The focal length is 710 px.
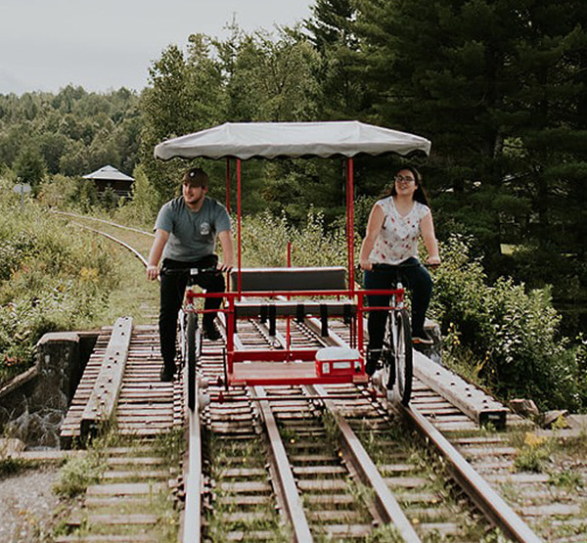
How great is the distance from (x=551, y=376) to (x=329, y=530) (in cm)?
844

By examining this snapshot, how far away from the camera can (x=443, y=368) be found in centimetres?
812

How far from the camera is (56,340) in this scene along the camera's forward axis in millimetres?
9633

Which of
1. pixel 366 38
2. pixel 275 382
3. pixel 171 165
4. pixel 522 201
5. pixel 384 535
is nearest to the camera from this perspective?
pixel 384 535

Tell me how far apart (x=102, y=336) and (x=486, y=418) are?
18.8 feet

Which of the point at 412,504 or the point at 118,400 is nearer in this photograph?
the point at 412,504

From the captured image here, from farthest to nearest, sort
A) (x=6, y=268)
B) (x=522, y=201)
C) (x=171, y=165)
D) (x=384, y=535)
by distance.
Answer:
(x=171, y=165), (x=522, y=201), (x=6, y=268), (x=384, y=535)

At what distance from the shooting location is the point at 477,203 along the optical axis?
25.4 metres

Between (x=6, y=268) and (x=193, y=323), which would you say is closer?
(x=193, y=323)

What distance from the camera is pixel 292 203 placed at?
36094 millimetres

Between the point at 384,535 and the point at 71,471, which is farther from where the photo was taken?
the point at 71,471

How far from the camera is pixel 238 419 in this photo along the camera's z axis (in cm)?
673

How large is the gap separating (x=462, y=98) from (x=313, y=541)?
77.4 feet

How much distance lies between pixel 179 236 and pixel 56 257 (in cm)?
1065

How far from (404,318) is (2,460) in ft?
11.6

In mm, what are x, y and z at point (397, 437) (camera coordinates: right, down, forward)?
(900, 1437, 6172)

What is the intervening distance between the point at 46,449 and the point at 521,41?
20.7m

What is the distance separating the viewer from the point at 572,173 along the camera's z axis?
23688mm

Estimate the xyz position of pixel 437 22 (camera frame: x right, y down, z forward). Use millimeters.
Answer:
(5389, -9281, 26688)

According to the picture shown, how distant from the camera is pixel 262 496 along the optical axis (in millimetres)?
5051

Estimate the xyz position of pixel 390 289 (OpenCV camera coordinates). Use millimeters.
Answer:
(946, 171, 6941)

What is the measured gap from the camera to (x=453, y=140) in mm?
26484

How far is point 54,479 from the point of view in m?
5.43
